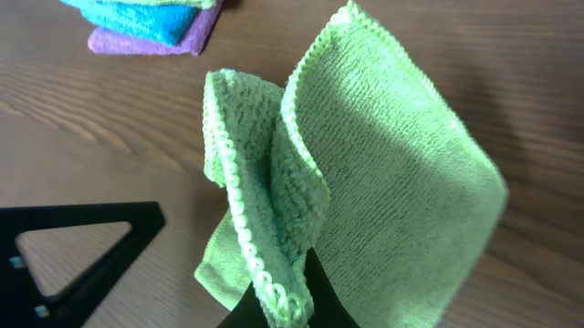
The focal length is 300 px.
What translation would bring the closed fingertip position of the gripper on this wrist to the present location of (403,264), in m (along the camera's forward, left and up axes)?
(0.071, -0.065, -0.023)

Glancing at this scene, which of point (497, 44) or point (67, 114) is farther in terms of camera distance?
point (67, 114)

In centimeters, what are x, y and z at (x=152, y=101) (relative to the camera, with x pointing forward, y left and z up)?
(30.5, 14.1, 6.3)

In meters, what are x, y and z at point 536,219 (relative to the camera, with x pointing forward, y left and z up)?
(0.166, -0.139, -0.032)

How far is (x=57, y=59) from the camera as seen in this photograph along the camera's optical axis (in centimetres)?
39.9

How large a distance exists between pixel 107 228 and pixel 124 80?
16.5cm

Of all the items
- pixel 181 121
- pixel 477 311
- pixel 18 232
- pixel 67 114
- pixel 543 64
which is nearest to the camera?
pixel 18 232

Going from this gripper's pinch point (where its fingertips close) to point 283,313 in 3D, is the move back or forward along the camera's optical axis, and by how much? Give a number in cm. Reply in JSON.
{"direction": "back", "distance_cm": 3.5}

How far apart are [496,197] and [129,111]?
1.090 ft

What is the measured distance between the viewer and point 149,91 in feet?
1.022

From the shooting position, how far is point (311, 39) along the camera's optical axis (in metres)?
0.258

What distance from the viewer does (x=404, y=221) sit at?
166 mm

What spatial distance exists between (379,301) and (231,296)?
0.327 feet

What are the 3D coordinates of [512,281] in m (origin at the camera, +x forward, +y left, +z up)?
(0.161, -0.123, -0.065)

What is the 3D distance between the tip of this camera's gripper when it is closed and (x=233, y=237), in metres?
0.126

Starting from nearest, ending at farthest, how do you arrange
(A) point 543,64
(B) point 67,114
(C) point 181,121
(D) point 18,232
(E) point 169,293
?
(D) point 18,232 < (A) point 543,64 < (E) point 169,293 < (C) point 181,121 < (B) point 67,114

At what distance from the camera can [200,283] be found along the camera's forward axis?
0.226 m

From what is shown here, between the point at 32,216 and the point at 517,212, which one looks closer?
the point at 32,216

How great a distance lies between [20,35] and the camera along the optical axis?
18.06 inches

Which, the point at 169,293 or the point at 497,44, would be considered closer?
the point at 497,44

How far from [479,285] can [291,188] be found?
0.470ft

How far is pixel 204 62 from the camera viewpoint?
29.6cm

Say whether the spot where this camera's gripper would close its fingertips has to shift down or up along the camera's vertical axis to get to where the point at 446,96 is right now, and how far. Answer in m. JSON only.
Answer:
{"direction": "up", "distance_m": 0.081}

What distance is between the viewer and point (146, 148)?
0.945 ft

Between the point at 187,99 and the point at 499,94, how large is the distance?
0.841 feet

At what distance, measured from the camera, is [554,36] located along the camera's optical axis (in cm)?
19.0

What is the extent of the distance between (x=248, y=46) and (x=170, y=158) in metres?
0.128
